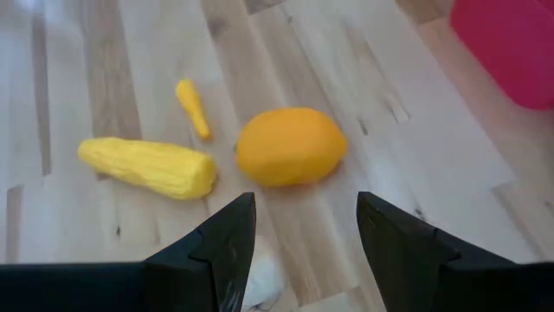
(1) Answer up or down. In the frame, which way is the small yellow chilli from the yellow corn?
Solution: up
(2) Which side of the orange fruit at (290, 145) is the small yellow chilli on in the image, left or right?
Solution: left
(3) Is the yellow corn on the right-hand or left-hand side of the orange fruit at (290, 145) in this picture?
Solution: left
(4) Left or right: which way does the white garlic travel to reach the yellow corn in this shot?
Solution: left
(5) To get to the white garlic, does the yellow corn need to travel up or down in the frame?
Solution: down
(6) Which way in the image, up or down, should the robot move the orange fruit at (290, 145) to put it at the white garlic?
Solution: down
